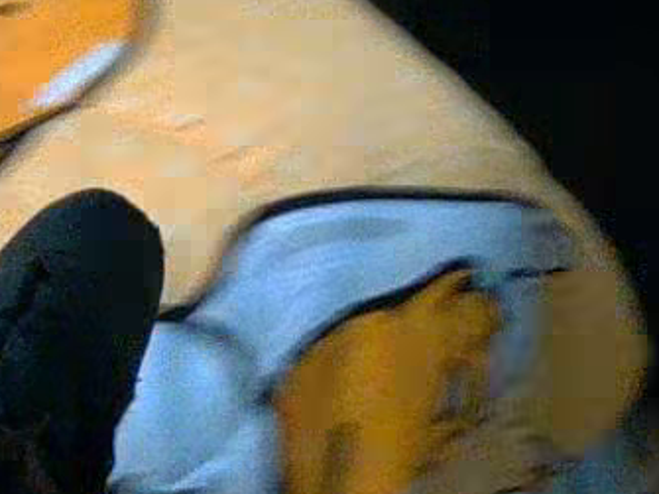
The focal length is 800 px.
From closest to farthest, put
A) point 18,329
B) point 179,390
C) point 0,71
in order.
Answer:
point 18,329
point 179,390
point 0,71

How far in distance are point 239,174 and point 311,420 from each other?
0.337ft

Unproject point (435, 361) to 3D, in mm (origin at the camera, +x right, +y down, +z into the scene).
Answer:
(47, 50, 354)

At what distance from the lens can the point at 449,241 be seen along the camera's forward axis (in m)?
0.355

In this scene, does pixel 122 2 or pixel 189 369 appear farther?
pixel 122 2

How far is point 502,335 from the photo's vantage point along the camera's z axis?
1.292ft

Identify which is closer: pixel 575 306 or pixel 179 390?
pixel 179 390

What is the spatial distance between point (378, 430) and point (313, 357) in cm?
4.9

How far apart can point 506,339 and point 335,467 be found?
113 mm

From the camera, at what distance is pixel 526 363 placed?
43.7 centimetres

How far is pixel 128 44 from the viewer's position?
0.368m

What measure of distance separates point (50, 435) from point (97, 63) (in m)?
0.314

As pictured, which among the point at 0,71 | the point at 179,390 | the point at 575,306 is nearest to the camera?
the point at 179,390

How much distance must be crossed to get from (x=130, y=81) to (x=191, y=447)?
160mm

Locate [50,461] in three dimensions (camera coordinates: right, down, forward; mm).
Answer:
(-24, 18, 71)

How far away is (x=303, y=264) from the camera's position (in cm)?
32.0

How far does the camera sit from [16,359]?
7.0cm

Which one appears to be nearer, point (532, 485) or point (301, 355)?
point (301, 355)

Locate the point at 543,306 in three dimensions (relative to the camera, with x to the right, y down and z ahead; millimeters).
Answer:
(117, 32, 435)

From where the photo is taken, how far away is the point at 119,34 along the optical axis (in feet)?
1.218

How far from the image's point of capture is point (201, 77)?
35.8 centimetres

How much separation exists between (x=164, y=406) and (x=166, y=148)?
10.5 cm

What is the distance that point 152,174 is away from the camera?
32.5 centimetres
